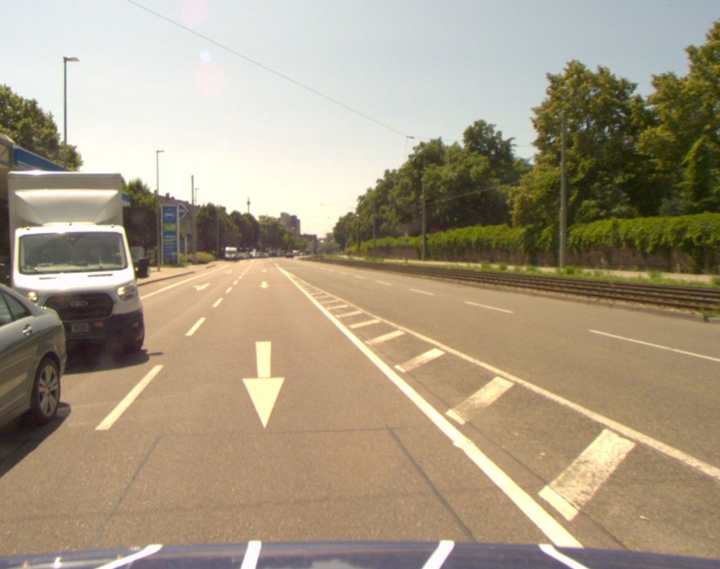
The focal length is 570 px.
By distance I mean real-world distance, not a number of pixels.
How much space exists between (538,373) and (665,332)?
5.35 m

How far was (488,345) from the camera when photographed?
33.6ft

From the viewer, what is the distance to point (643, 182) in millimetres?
41672

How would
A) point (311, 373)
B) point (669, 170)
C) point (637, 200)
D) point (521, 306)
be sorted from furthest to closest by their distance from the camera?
1. point (637, 200)
2. point (669, 170)
3. point (521, 306)
4. point (311, 373)

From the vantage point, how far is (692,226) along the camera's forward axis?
3120cm

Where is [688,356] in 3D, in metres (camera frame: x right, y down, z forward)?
(4.74, 1.05, 9.65)

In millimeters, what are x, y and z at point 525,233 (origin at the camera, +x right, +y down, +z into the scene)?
(12280, -4101, 47797)

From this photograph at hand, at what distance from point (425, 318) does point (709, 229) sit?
856 inches

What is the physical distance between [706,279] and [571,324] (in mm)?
18163

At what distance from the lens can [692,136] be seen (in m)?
39.0

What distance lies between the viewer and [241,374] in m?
7.80

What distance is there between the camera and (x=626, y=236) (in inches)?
1395

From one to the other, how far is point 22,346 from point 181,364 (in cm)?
395

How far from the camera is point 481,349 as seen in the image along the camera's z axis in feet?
32.0

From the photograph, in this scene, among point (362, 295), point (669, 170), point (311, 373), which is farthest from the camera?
point (669, 170)

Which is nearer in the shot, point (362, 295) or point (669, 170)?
point (362, 295)

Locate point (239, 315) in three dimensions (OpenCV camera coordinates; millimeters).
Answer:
(-3296, 825, 14786)

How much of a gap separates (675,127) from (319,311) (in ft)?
110

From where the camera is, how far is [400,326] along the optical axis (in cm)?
1243

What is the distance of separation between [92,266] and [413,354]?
5666 mm

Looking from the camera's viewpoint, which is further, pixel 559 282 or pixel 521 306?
pixel 559 282

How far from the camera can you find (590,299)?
19.9 metres
